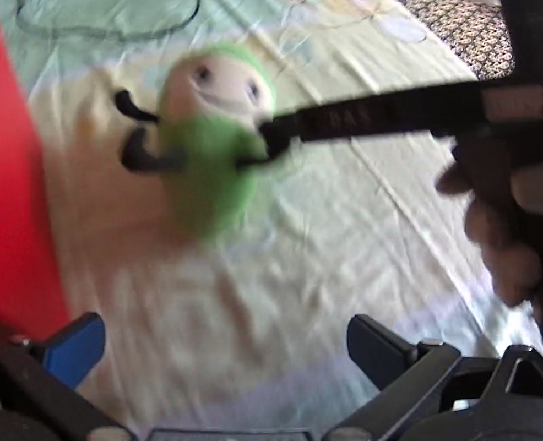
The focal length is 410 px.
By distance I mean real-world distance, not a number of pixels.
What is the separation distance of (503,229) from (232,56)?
17.9 cm

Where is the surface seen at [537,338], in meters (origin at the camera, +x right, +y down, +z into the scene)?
(0.186, 0.081, 0.231)

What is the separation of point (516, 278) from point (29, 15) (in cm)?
54.0

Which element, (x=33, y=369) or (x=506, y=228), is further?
(x=506, y=228)

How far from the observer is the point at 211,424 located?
0.634ft

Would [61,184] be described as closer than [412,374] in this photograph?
No

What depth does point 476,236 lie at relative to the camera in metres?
0.18

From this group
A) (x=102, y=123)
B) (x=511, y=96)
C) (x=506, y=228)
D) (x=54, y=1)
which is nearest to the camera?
(x=511, y=96)

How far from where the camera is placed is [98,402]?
7.49 inches

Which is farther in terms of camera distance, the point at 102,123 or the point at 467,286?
the point at 102,123

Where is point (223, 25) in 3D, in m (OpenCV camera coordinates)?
(-0.045, -0.199, 0.384)

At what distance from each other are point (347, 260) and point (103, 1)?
0.40 meters

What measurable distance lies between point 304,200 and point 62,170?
175 mm

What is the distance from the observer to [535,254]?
0.519ft

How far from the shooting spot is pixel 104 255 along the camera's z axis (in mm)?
239

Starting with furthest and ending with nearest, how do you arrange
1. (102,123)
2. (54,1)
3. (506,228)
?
(54,1) → (102,123) → (506,228)

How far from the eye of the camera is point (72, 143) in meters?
0.28

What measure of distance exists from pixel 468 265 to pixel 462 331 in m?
0.05

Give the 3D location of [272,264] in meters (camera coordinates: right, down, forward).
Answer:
(0.001, 0.027, 0.247)

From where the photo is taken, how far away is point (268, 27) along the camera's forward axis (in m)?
0.39

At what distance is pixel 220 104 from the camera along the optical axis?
0.22 m

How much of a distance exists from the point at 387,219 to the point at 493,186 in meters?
0.10

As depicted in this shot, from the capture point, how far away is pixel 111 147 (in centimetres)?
28.6
